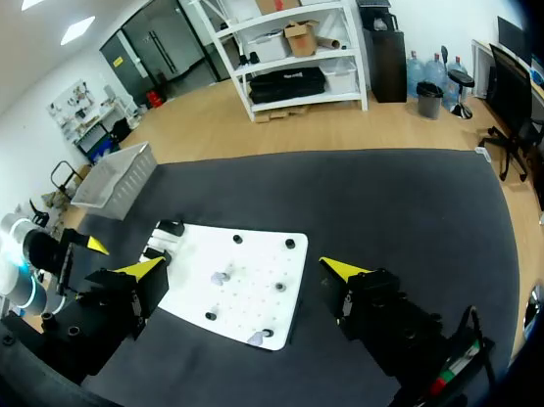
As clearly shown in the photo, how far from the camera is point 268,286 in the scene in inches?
10.00

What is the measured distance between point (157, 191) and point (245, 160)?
0.803ft

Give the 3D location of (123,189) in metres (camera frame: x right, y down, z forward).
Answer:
(-0.382, -0.031, 0.440)

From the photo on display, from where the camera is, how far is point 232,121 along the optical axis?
2180mm

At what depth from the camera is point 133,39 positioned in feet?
7.96

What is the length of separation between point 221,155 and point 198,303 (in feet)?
5.72

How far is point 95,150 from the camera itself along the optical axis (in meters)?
2.84

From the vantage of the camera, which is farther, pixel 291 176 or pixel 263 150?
pixel 263 150

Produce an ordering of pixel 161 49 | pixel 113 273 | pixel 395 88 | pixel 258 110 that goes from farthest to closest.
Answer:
pixel 161 49 → pixel 258 110 → pixel 395 88 → pixel 113 273

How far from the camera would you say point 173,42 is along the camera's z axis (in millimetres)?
2652

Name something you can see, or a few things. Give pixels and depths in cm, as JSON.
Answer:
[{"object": "board", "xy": [245, 319], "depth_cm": 23.3}]

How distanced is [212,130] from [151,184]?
191.1cm

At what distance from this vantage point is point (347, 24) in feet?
4.09

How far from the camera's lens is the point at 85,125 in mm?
2704

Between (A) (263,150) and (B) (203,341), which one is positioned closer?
(B) (203,341)

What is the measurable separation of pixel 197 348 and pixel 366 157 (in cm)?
40.7

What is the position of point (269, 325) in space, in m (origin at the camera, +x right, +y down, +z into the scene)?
(0.000, 0.149, 0.221)

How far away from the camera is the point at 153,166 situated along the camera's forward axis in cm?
54.4
